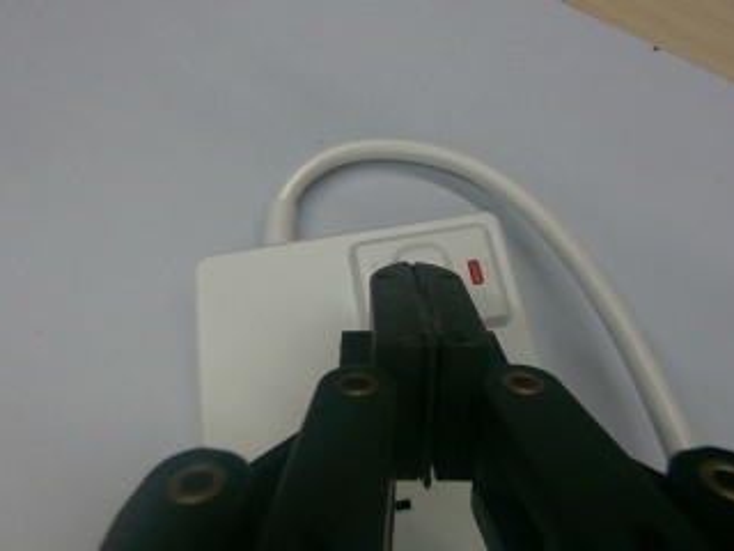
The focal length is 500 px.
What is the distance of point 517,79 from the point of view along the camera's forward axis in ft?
0.611

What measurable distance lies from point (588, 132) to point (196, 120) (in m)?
0.142

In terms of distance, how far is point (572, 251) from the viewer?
0.142 metres

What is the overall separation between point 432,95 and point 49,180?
14.1cm

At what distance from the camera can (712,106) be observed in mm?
179

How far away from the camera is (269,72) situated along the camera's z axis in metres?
0.191

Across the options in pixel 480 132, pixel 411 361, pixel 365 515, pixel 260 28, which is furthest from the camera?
pixel 260 28

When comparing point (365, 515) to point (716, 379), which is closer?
point (365, 515)

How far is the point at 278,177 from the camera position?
0.173 m

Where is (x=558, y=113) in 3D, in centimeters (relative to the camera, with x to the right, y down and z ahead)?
(6.9, -5.9, 18.0)

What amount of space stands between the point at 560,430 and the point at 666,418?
0.072 m

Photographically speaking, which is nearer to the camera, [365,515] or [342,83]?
[365,515]

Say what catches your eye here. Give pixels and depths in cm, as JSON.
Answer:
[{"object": "switch", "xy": [425, 253], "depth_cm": 13.1}, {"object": "power strip", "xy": [278, 336], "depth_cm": 12.7}, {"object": "red light", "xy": [475, 272], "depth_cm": 12.8}]

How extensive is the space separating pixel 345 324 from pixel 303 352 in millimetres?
12

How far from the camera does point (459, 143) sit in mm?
176

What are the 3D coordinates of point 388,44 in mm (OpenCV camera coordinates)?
(8, -90, 194)

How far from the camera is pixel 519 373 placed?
0.243 feet

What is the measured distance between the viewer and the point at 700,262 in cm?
15.7
